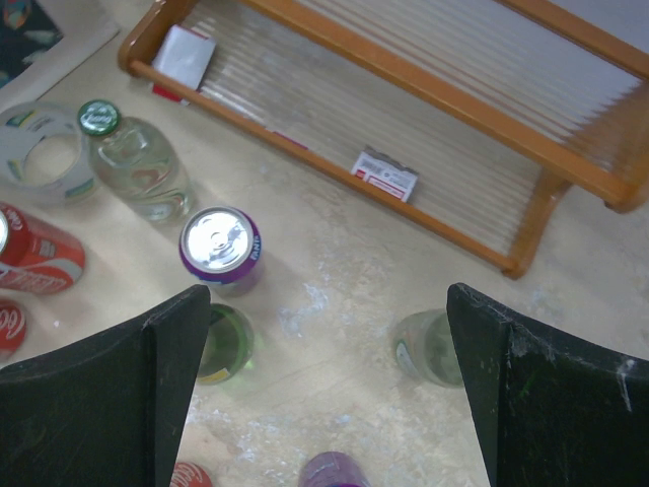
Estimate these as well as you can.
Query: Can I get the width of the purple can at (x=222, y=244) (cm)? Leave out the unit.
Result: 6.3
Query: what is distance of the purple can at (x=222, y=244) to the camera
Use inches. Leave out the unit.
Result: 12.3
